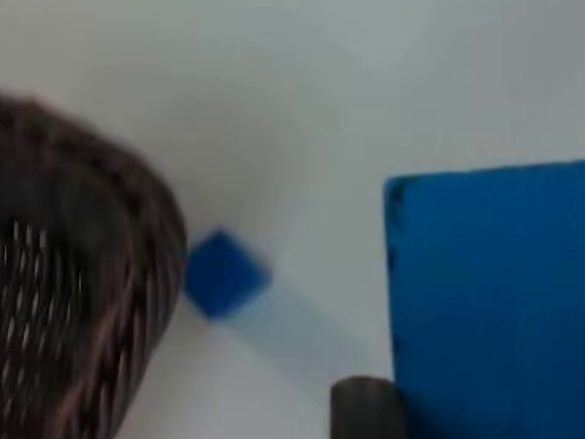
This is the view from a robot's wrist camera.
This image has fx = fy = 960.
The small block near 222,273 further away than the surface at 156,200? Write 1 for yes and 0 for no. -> 1
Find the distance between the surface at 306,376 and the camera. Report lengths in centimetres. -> Roughly 41.9 centimetres from the viewpoint.
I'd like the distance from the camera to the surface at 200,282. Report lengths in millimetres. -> I'd say 415 millimetres.
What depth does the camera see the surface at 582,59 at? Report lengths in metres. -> 0.432 metres from the camera.
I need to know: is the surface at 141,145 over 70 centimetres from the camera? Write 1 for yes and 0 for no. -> 0
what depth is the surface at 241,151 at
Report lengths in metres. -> 0.440 metres.
